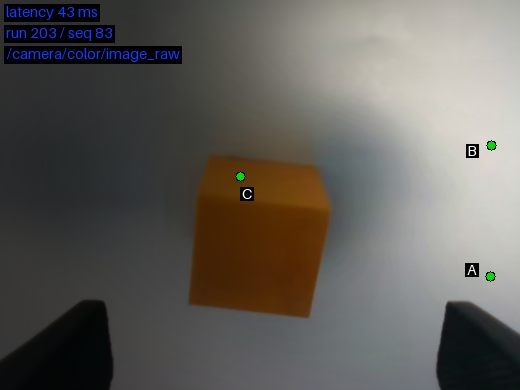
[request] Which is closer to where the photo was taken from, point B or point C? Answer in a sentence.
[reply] Point C is nearer the lens.
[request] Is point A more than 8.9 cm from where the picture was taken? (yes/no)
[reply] Yes.
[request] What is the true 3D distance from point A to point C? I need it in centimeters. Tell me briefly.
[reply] About 14.0 cm, straight-line.
